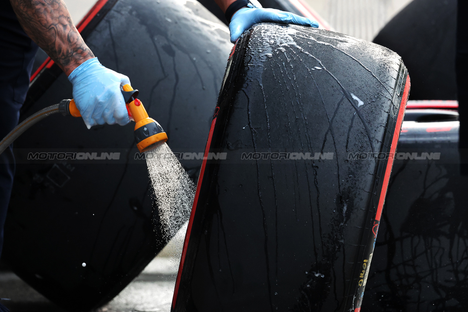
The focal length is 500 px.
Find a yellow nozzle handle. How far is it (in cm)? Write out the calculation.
Location: (131, 106)
Endpoints: (68, 107), (144, 107)
Apparent size = 144 - 68 = 76 px
Physical size ≈ 16.0 cm
Distance from the camera = focal length × physical size / apparent size = 500 × 16.0 / 76 = 105.3 cm
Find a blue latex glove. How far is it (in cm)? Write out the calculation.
Location: (263, 16)
Endpoints: (229, 23), (315, 21)
Apparent size = √((315 - 229)² + (23 - 21)²) = 86 px
Physical size ≈ 21.2 cm
Distance from the camera = focal length × physical size / apparent size = 500 × 21.2 / 86 = 123.3 cm
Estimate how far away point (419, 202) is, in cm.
108.6
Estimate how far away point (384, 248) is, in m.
1.104
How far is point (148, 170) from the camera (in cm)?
119.9
